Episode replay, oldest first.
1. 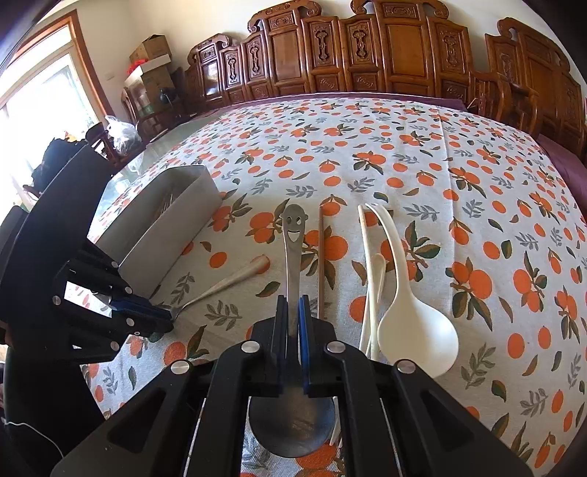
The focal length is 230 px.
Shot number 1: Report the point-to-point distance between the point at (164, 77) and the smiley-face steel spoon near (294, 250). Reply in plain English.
The estimated distance from the smiley-face steel spoon near (294, 250) to the point at (164, 77) is 2.228 metres.
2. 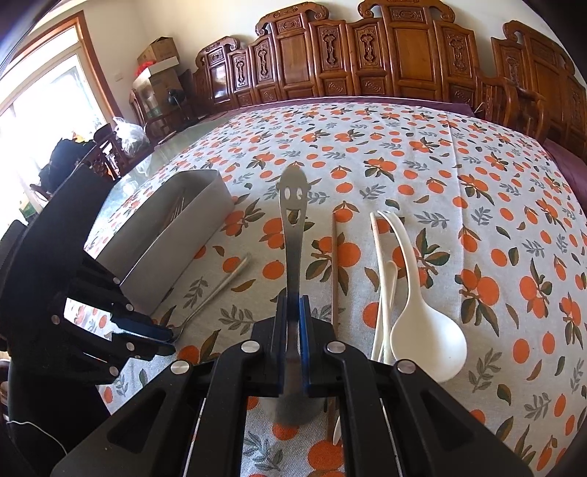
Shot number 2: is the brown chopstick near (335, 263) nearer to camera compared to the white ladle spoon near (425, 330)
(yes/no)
No
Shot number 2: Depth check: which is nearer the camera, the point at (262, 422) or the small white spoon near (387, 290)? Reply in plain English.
In the depth comparison of the point at (262, 422) and the small white spoon near (387, 290), the closer one is the point at (262, 422).
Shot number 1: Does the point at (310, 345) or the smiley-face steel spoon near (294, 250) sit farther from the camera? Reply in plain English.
Between the point at (310, 345) and the smiley-face steel spoon near (294, 250), the object deeper in the scene is the smiley-face steel spoon near (294, 250).
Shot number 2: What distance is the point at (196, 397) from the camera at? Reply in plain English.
Relative to the camera, the point at (196, 397) sits at a depth of 0.062 metres.
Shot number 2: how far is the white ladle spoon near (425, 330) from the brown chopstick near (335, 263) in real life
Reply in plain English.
The brown chopstick near (335, 263) and the white ladle spoon near (425, 330) sit about 0.096 metres from each other.
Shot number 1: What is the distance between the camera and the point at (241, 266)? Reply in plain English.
The range from the camera to the point at (241, 266) is 0.210 metres.
